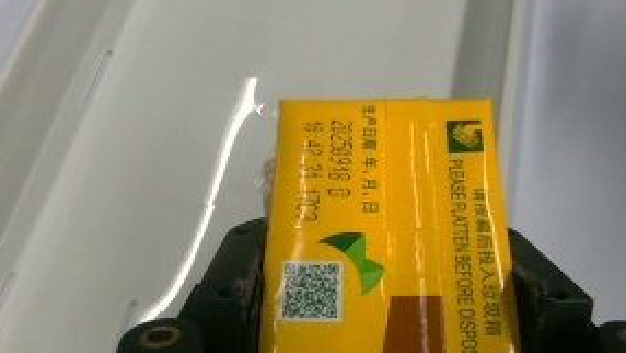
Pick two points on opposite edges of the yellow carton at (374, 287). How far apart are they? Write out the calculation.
Physical span ≈ 4.2 cm
Edges: (265, 287), (511, 287)
Apparent span = 511 - 265 = 246 px
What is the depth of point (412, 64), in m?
0.232
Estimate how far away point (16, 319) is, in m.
0.194
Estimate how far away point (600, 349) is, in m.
0.068
